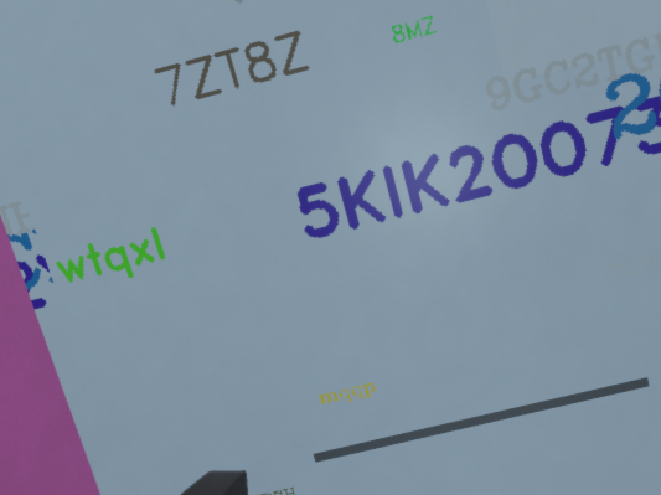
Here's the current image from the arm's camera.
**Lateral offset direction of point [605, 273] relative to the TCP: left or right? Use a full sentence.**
To bring the tool in line with point [605, 273], nudge it right.

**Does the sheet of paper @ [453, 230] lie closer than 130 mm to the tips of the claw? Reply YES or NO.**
YES

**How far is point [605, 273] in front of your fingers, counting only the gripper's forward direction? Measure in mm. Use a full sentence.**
Measured along the approach axis, the fingertips are short of point [605, 273] by 64 mm.

